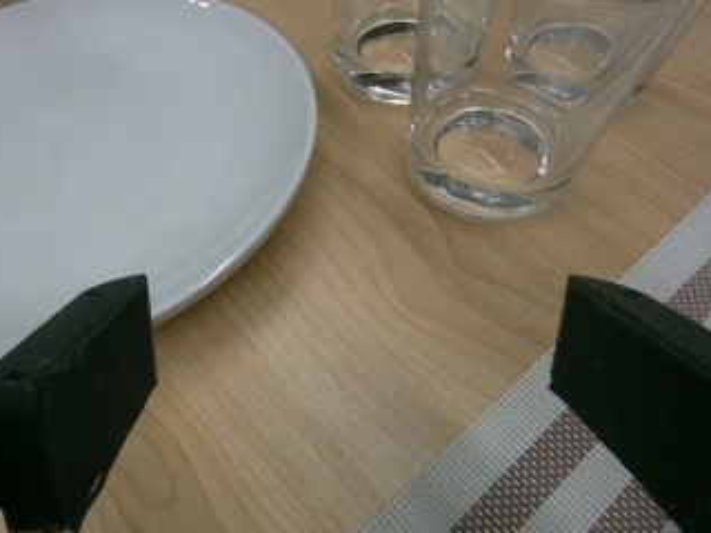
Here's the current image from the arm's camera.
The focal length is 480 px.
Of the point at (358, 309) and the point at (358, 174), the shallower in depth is the point at (358, 309).
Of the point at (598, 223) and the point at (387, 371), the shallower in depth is the point at (387, 371).
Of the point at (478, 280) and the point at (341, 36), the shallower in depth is the point at (478, 280).
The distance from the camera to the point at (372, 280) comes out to 6.6 inches.
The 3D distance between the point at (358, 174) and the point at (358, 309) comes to 2.4 inches.
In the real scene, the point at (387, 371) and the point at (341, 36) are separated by 6.0 inches, point to point.
